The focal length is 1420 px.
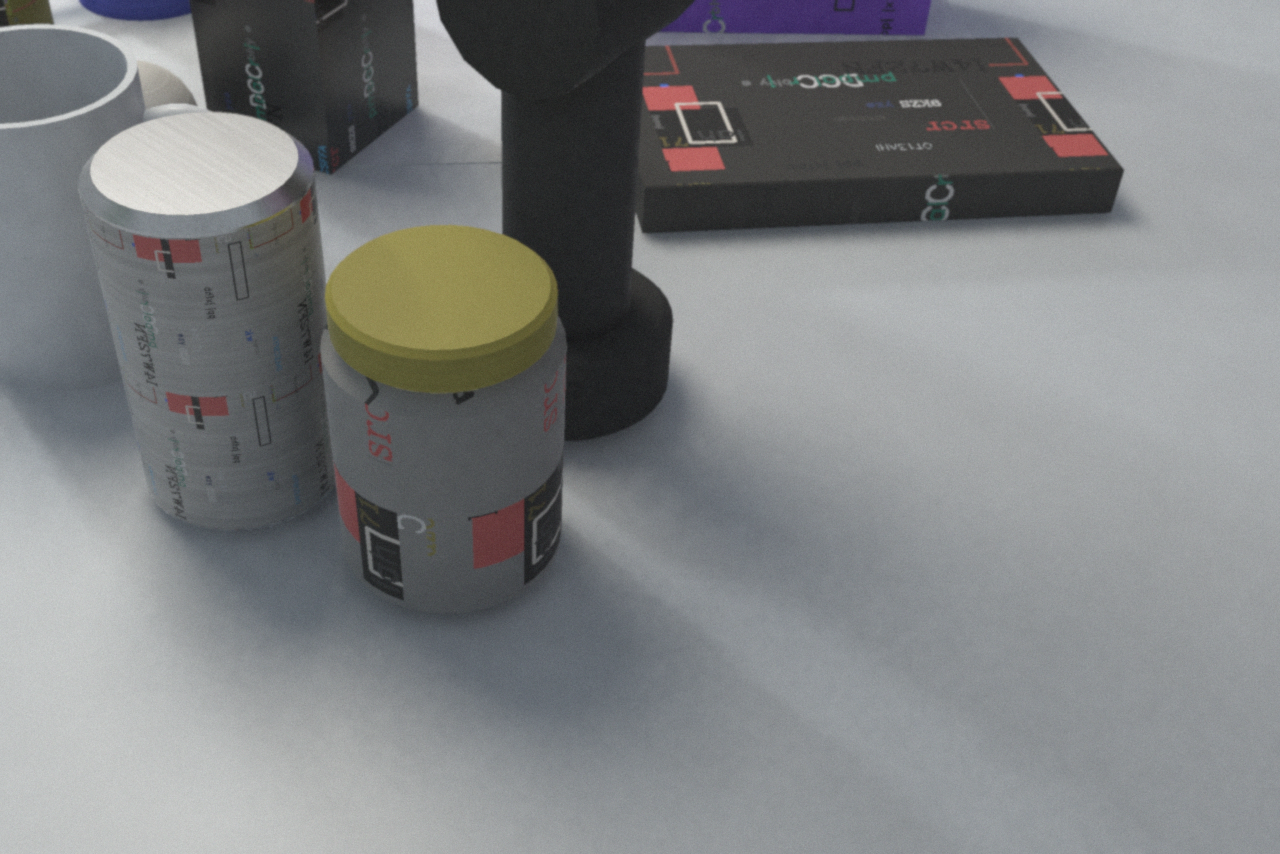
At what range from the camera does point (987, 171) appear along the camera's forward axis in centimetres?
62.7

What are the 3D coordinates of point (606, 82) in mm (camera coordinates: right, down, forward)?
(-10, -106, 437)

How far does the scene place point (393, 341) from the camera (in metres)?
0.380

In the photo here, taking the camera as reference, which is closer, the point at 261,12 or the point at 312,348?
the point at 312,348

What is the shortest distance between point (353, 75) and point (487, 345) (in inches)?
11.60

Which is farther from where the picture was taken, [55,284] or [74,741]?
[55,284]

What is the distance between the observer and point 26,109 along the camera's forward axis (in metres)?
0.520

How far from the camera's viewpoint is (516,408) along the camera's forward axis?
0.396 meters

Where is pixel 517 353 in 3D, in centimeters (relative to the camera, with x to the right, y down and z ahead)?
(-3.3, -2.0, 38.9)

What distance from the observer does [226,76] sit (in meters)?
0.631

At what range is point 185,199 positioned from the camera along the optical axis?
0.396 metres

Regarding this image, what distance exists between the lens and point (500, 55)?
16.76 inches

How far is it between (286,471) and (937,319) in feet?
0.895

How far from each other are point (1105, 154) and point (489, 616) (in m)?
0.373

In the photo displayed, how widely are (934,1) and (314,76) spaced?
38.6 centimetres

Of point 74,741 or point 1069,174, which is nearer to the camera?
point 74,741

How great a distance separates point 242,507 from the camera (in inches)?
18.00
